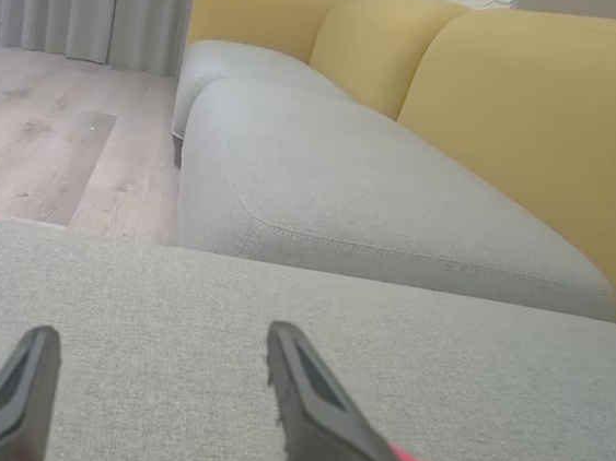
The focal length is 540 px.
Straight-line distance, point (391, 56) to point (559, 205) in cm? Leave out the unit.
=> 97.6
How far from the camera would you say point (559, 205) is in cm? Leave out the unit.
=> 106.1
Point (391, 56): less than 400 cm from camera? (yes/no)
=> Yes
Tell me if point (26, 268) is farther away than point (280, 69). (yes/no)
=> No
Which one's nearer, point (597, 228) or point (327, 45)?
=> point (597, 228)
